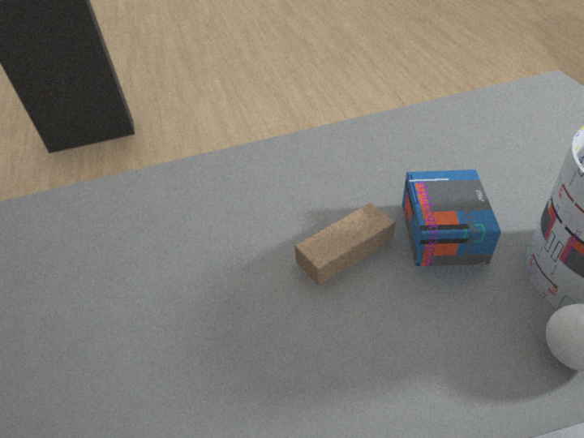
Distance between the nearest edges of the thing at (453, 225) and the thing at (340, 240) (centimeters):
1.2 centimeters
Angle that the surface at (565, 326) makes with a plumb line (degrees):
41 deg
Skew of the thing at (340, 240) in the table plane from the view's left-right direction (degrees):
35 deg
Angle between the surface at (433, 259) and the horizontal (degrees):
90 deg
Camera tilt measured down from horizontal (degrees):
46 deg
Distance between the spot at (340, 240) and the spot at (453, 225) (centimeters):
8.1 centimeters
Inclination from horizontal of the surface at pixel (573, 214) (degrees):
89 deg
